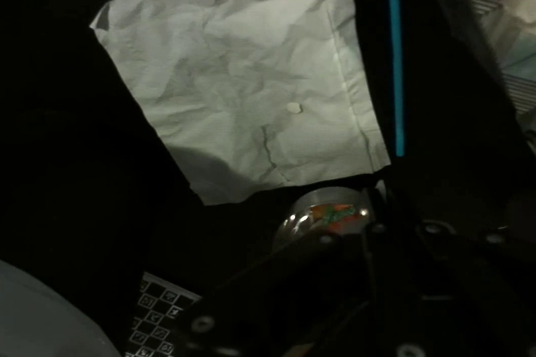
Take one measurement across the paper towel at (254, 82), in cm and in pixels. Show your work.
Real span ≈ 19.8 cm
Edges: (141, 107), (361, 59)
Span in the image = √((361 - 141)² + (107 - 59)²) = 225 px
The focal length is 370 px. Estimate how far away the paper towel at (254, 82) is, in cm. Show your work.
Depth = focal length · real span / span in the image = 370 · 19.8 / 225 = 32.6 cm
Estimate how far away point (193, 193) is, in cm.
39.1
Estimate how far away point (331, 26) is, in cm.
28.2
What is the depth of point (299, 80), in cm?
30.2
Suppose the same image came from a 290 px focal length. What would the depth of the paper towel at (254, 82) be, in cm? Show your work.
Depth = focal length · real span / span in the image = 290 · 19.8 / 225 = 25.5 cm
